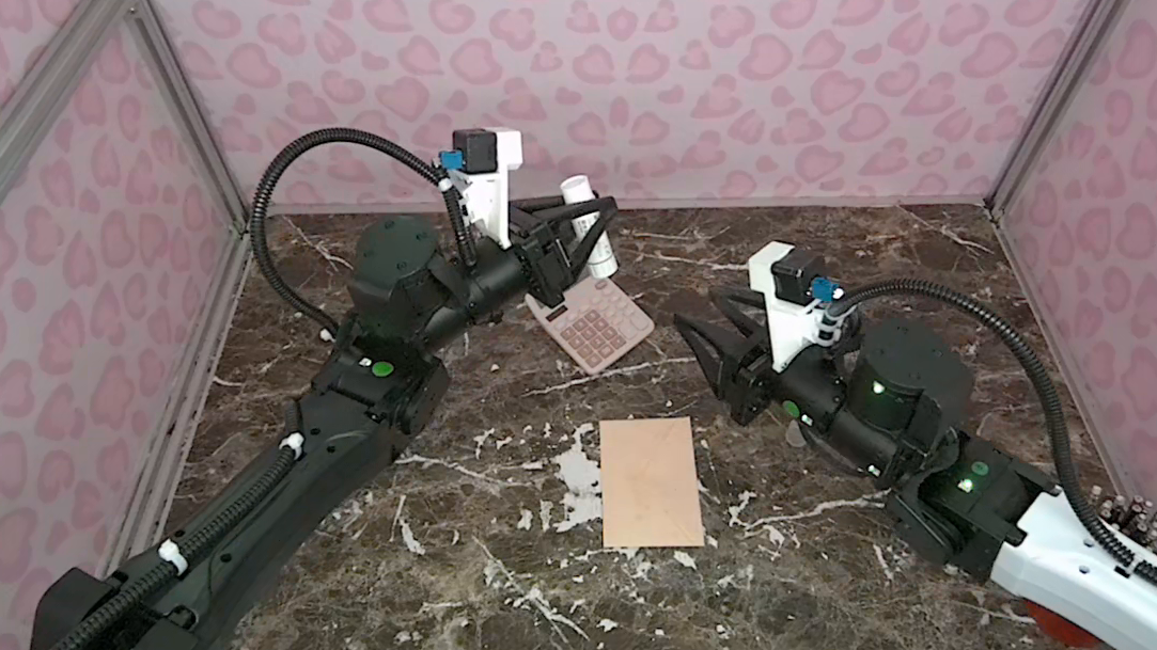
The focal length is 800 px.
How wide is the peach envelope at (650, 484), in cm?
11.2
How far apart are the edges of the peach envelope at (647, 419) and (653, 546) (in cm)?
15.2
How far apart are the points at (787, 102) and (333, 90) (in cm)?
63.6
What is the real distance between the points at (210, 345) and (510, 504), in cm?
49.4
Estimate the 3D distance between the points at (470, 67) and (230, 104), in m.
0.349
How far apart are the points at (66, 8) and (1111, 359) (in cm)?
132.9
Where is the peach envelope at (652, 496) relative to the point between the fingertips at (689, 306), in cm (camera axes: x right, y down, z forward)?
-1.0, 23.1, 24.0
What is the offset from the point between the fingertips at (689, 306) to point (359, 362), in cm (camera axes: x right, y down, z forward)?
-25.8, 3.7, -9.7
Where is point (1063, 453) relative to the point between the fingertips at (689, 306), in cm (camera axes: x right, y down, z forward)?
19.0, 7.7, -21.8
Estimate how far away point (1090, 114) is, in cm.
106.6
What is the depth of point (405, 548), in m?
0.894
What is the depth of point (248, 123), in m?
1.152
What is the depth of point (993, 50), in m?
1.069
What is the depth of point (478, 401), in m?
1.012
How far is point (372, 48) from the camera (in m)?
1.062
